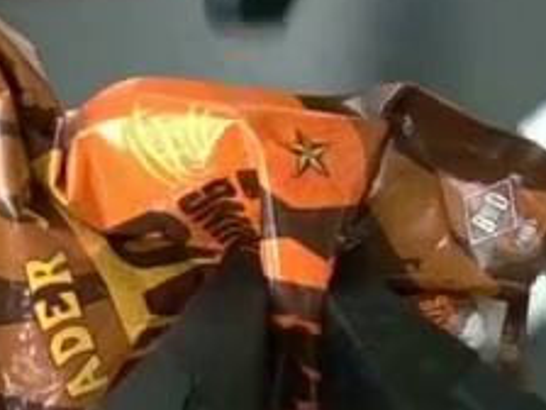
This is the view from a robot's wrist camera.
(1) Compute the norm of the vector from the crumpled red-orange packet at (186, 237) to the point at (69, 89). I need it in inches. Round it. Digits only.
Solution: 9
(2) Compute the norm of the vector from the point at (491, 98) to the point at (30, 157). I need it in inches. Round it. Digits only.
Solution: 8
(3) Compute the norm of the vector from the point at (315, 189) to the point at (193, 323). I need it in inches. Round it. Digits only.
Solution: 1
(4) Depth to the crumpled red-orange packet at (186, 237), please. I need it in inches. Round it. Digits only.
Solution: 4
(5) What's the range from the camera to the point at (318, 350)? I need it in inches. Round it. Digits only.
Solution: 4
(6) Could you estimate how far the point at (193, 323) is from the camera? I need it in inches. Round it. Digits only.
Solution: 3
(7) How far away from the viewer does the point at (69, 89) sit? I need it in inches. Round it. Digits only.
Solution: 12
